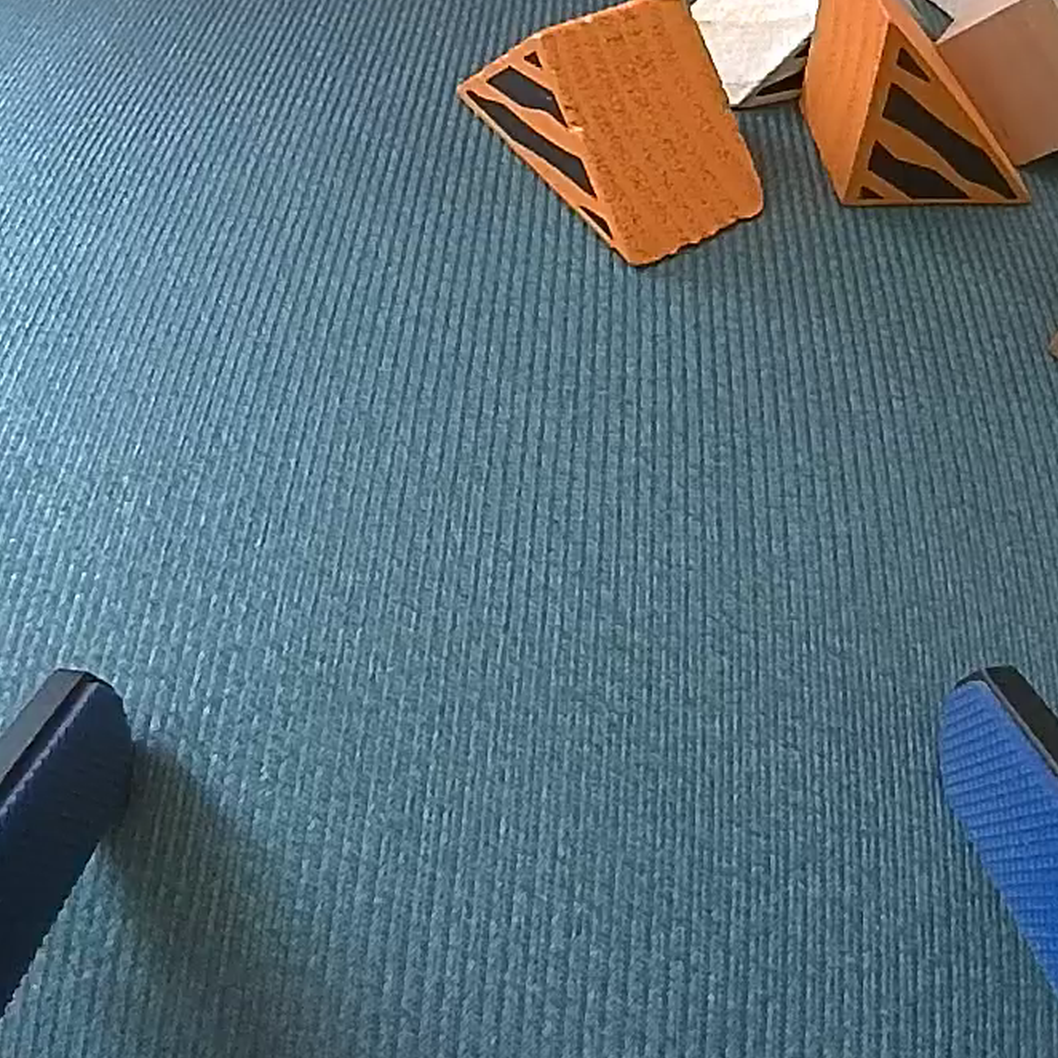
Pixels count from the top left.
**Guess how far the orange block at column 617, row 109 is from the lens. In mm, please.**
153

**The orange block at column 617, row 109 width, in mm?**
34

